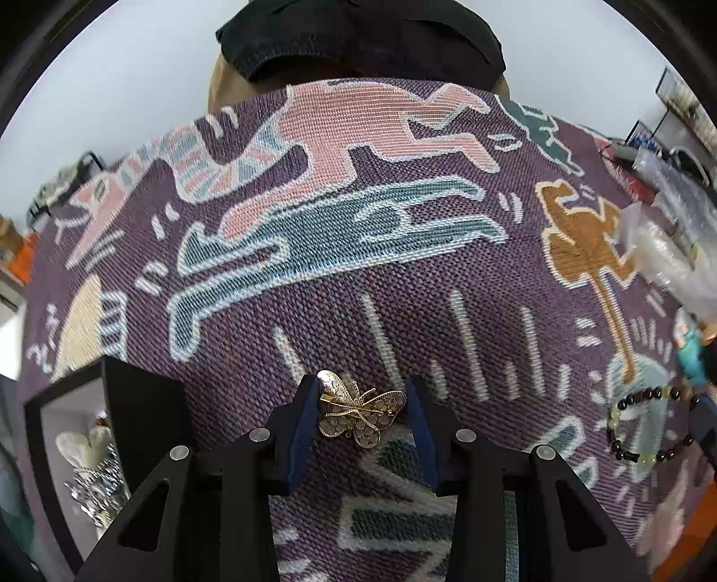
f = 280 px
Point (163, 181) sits 7.1in from the camera.
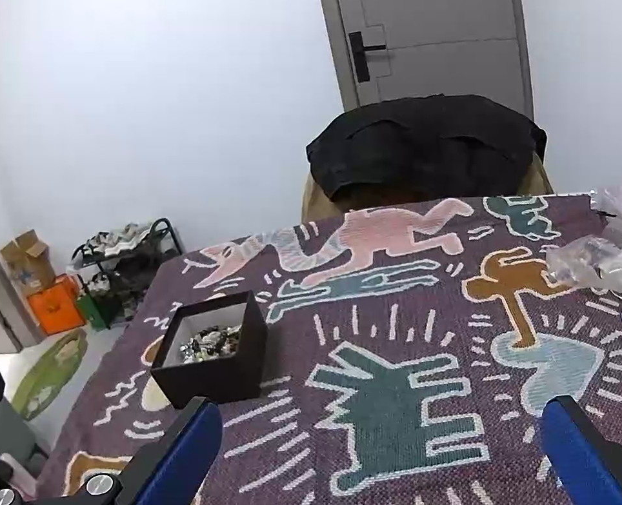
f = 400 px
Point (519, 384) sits 11.8in from the camera.
